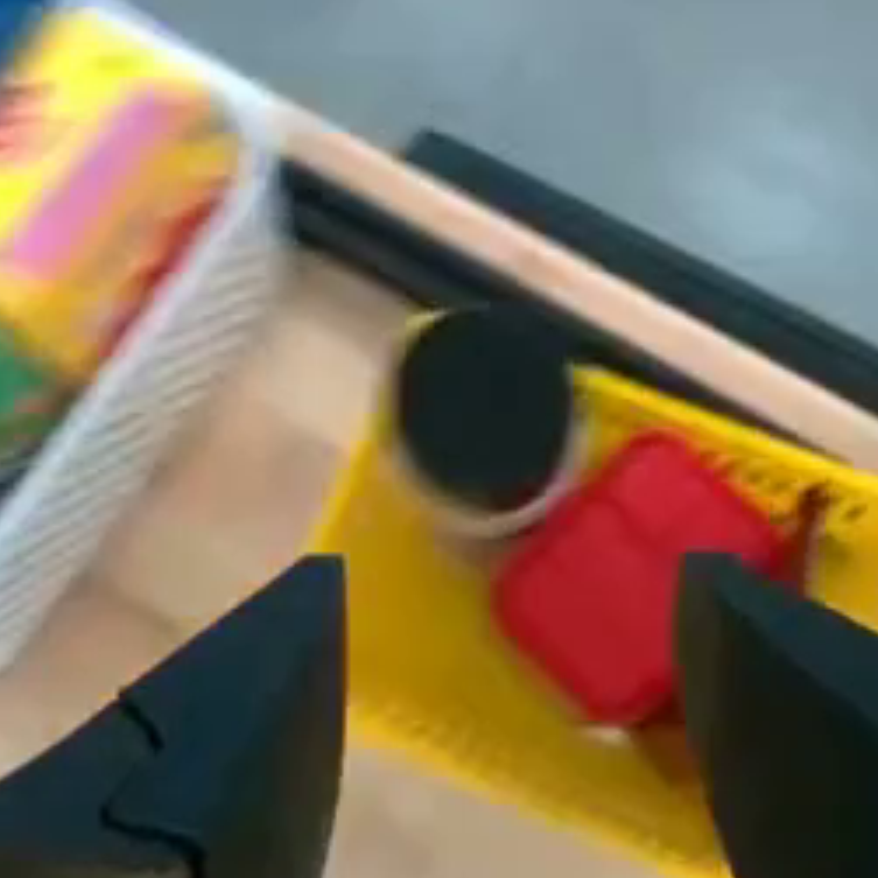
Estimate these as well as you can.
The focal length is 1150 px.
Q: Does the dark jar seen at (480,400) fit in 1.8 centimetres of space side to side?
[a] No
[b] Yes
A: [a] No
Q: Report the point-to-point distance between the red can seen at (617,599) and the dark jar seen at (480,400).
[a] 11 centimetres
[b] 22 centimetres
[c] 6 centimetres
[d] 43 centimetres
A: [c] 6 centimetres
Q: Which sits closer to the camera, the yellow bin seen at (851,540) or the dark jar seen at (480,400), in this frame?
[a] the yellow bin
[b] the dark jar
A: [b] the dark jar
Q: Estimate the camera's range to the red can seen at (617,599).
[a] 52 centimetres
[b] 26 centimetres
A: [b] 26 centimetres
